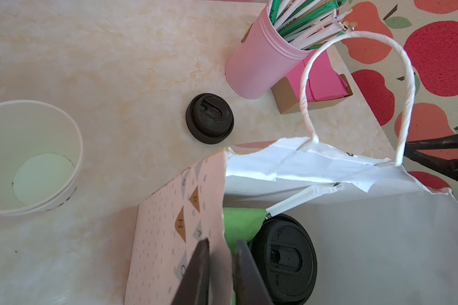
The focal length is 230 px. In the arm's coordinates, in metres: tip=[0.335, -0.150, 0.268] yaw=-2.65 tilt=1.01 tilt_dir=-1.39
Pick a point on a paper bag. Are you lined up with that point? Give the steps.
Paper bag: at (169, 237)
Spot straight below the gripper: (222, 248)
Gap right in the image: about -0.009 m
Gap up in the image: about 0.005 m
Image right, in the arm's axes = (cos(yaw), sin(yaw)) = (cos(-2.65), sin(-2.65)) = (-0.882, -0.472)
Image up, in the arm's axes = (-sin(yaw), cos(yaw)) = (0.472, -0.882)
Move = gap right * image right + gap up * image up = -0.009 * (-0.882, -0.472) + 0.005 * (0.472, -0.882) = (0.010, 0.000) m
Goal = tip + move = (0.335, -0.150) + (0.010, 0.000) = (0.345, -0.150) m
Length of the move = sqrt(0.010^2 + 0.000^2) = 0.010 m
Lined up (within 0.02 m)? 0.010 < 0.02, so yes
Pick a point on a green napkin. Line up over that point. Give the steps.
Green napkin: at (241, 223)
Spot straight below the gripper: (222, 248)
Gap right in the image: about 0.075 m
Gap up in the image: about 0.018 m
Image right, in the arm's axes = (cos(yaw), sin(yaw)) = (cos(-2.65), sin(-2.65)) = (-0.882, -0.472)
Image up, in the arm's axes = (-sin(yaw), cos(yaw)) = (0.472, -0.882)
Move = gap right * image right + gap up * image up = 0.075 * (-0.882, -0.472) + 0.018 * (0.472, -0.882) = (-0.058, -0.051) m
Goal = tip + move = (0.335, -0.150) + (-0.058, -0.051) = (0.277, -0.201) m
Length of the move = sqrt((-0.058)^2 + (-0.051)^2) = 0.077 m
Lined up to begin with (within 0.02 m)? 0.077 >= 0.02, so no
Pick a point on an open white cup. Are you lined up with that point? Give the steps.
Open white cup: at (12, 157)
Spot straight below the gripper: (222, 248)
Gap right in the image: about -0.150 m
Gap up in the image: about 0.079 m
Image right, in the arm's axes = (cos(yaw), sin(yaw)) = (cos(-2.65), sin(-2.65)) = (-0.882, -0.472)
Image up, in the arm's axes = (-sin(yaw), cos(yaw)) = (0.472, -0.882)
Move = gap right * image right + gap up * image up = -0.150 * (-0.882, -0.472) + 0.079 * (0.472, -0.882) = (0.170, 0.001) m
Goal = tip + move = (0.335, -0.150) + (0.170, 0.001) = (0.505, -0.149) m
Length of the move = sqrt(0.170^2 + 0.001^2) = 0.170 m
Lined up (within 0.02 m)? 0.170 >= 0.02, so no
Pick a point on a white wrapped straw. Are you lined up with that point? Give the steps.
White wrapped straw: at (305, 196)
Spot straight below the gripper: (222, 248)
Gap right in the image: about 0.121 m
Gap up in the image: about 0.039 m
Image right, in the arm's axes = (cos(yaw), sin(yaw)) = (cos(-2.65), sin(-2.65)) = (-0.882, -0.472)
Image up, in the arm's axes = (-sin(yaw), cos(yaw)) = (0.472, -0.882)
Move = gap right * image right + gap up * image up = 0.121 * (-0.882, -0.472) + 0.039 * (0.472, -0.882) = (-0.088, -0.092) m
Goal = tip + move = (0.335, -0.150) + (-0.088, -0.092) = (0.247, -0.242) m
Length of the move = sqrt((-0.088)^2 + (-0.092)^2) = 0.127 m
Lined up (within 0.02 m)? 0.127 >= 0.02, so no
